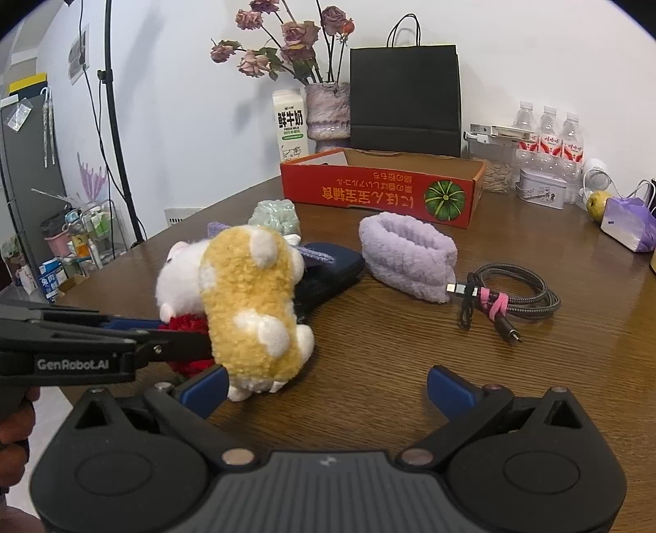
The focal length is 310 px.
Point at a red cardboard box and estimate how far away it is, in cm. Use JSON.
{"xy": [440, 189], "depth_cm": 37.6}
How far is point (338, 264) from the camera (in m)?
0.267
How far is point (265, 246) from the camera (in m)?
0.167
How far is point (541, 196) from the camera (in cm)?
49.9
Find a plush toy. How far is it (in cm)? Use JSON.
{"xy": [249, 274], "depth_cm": 16.4}
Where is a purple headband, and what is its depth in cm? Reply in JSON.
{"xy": [406, 254], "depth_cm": 23.2}
